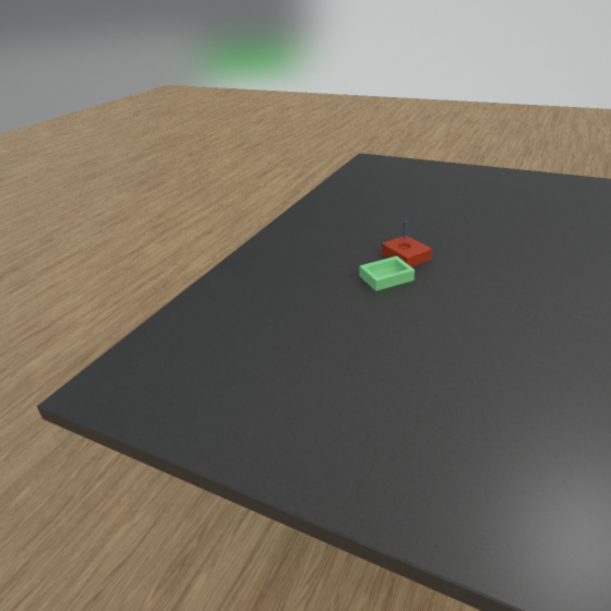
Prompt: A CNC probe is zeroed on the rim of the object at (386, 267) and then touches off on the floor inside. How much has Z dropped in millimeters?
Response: 15

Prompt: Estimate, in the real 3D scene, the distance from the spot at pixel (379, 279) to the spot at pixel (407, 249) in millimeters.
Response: 134

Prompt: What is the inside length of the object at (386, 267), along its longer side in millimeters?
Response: 69

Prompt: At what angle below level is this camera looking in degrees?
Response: 33

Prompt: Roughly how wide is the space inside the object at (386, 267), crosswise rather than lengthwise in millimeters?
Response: 47

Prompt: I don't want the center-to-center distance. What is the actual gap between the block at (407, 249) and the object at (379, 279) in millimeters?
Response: 11

